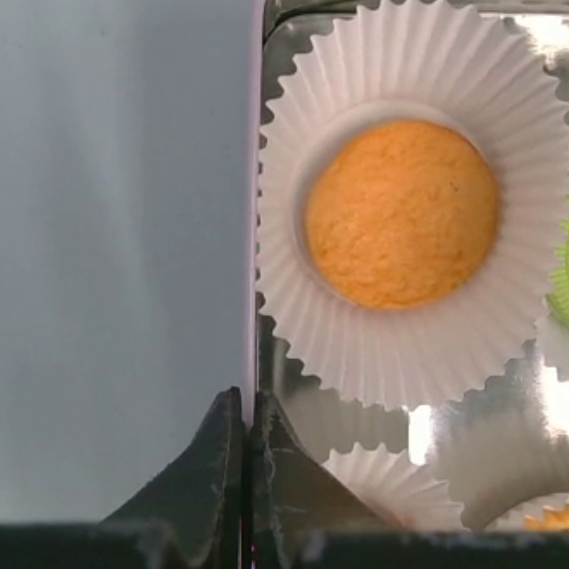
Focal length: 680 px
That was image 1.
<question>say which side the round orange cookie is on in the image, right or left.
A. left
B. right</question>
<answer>B</answer>
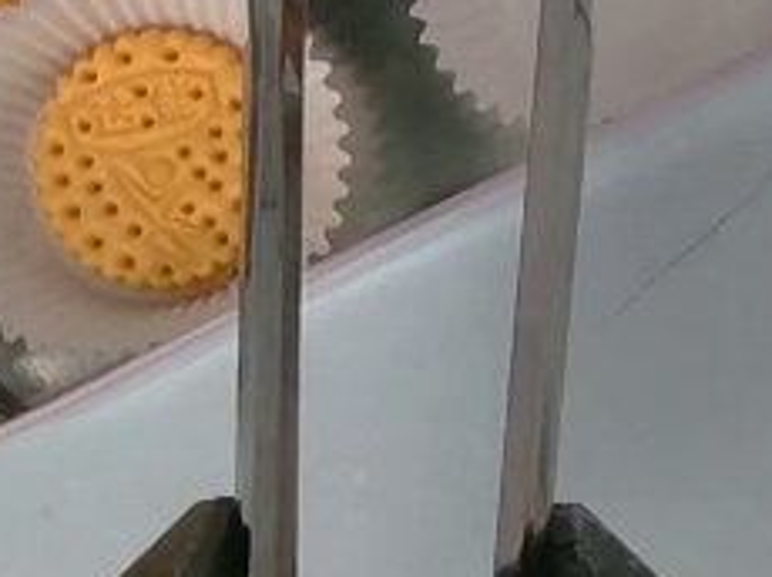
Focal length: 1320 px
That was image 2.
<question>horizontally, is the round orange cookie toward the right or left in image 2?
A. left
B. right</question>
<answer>A</answer>
